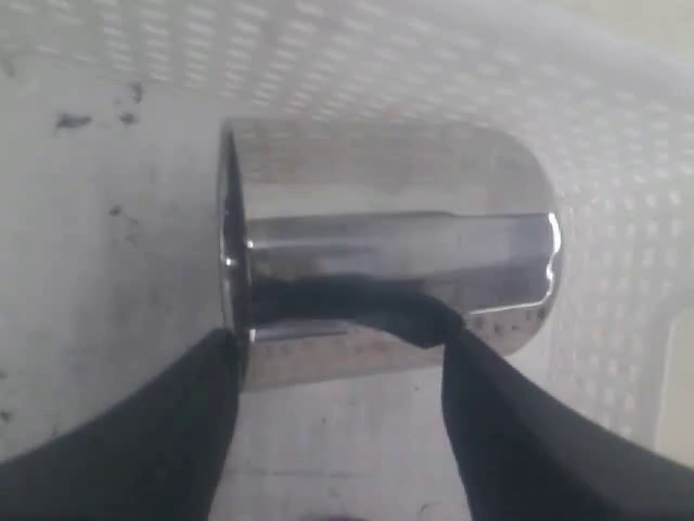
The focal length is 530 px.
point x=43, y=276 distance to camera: 165mm.
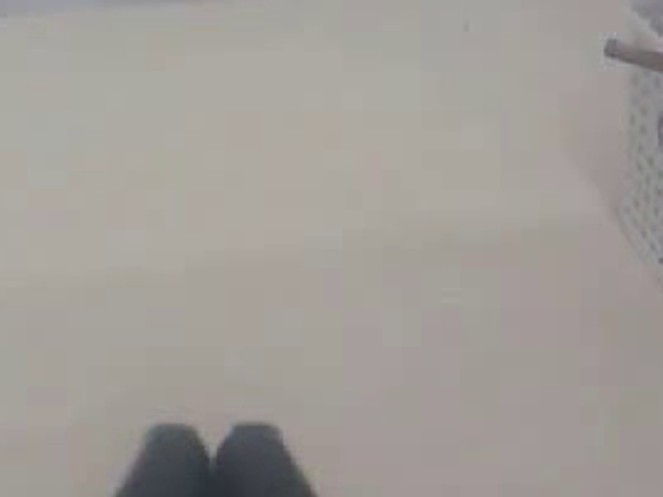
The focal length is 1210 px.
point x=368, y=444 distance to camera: 388mm.
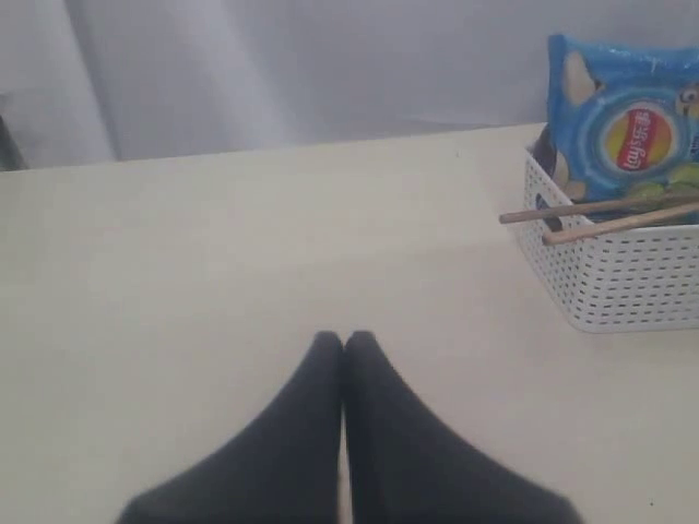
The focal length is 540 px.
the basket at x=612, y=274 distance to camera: 357mm.
